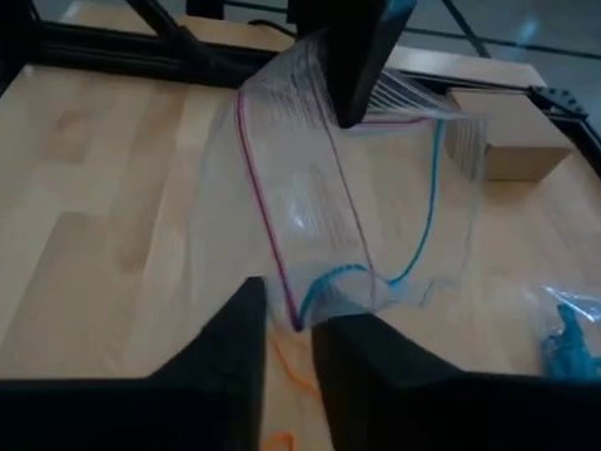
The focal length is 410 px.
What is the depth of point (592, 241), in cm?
42.4
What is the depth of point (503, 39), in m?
2.579
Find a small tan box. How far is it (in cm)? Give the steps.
Position in the image: (530, 145)
Edges: (459, 89), (544, 176)
Size in pixels = √((544 - 459)² + (176 - 89)²) = 122 px
Real size ≈ 14.0 cm
Distance = focal length × real size / size in pixels = 410 × 14.0 / 122 = 47.0 cm
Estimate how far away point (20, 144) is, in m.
0.412
